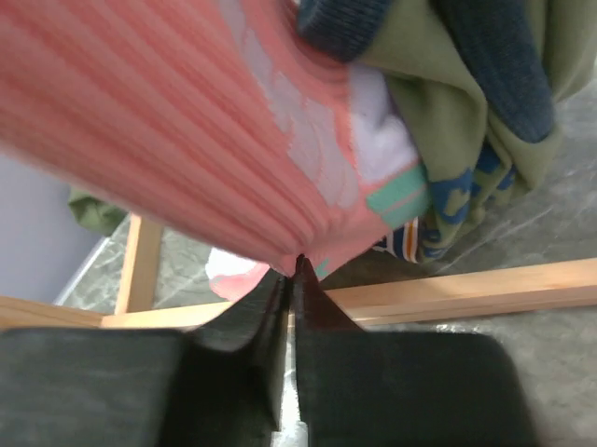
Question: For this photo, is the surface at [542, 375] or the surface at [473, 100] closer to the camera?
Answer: Between the surface at [542, 375] and the surface at [473, 100], the lens is nearest to the surface at [473, 100].

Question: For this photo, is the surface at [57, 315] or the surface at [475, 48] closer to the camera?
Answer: Between the surface at [57, 315] and the surface at [475, 48], the lens is nearest to the surface at [475, 48].

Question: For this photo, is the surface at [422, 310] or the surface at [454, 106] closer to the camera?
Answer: Between the surface at [422, 310] and the surface at [454, 106], the lens is nearest to the surface at [454, 106].

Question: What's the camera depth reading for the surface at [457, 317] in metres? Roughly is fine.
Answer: In camera coordinates, the surface at [457, 317] has a depth of 0.20 m.

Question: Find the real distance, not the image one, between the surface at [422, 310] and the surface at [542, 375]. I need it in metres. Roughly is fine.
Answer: Taking depth into account, the surface at [422, 310] and the surface at [542, 375] are 0.06 m apart.

